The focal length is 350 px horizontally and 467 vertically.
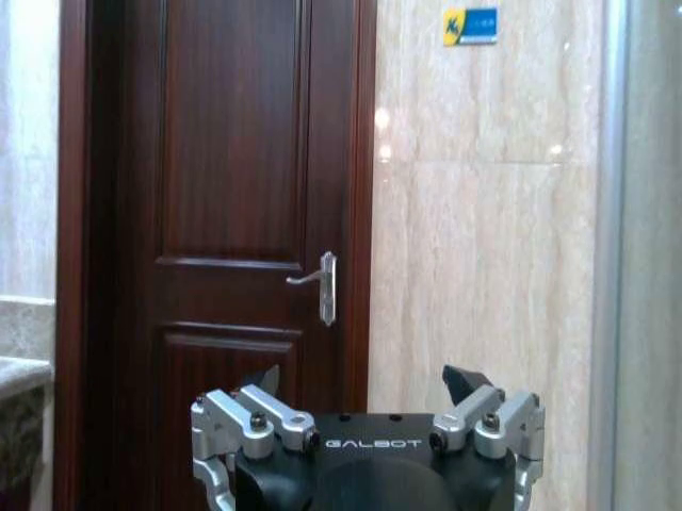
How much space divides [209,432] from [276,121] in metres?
0.889

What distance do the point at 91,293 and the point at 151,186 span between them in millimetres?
267

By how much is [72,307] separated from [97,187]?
0.244 m

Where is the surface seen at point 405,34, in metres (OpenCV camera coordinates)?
(0.146, -0.404, 0.826)

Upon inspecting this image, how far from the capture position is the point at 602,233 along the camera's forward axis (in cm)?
74.8

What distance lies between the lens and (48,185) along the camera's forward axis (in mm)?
920

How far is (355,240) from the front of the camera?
31.54 inches

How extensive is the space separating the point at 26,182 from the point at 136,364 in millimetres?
468

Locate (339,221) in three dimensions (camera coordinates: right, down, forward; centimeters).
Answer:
(-1.4, -7.4, 92.3)

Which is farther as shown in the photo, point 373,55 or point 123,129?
point 123,129

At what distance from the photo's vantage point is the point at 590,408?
29.45 inches

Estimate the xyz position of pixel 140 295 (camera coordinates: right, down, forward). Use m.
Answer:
(-0.588, 0.080, 0.985)

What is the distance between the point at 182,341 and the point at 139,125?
48.8 cm

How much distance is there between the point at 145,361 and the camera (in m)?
0.979

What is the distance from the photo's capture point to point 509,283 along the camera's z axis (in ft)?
2.561

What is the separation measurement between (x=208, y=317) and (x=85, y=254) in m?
0.332

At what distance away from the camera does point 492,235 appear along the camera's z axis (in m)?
0.788

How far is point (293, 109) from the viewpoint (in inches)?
37.31

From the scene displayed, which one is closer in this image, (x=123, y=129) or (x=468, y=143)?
(x=468, y=143)

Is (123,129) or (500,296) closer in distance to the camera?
(500,296)

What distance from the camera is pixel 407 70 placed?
823 millimetres
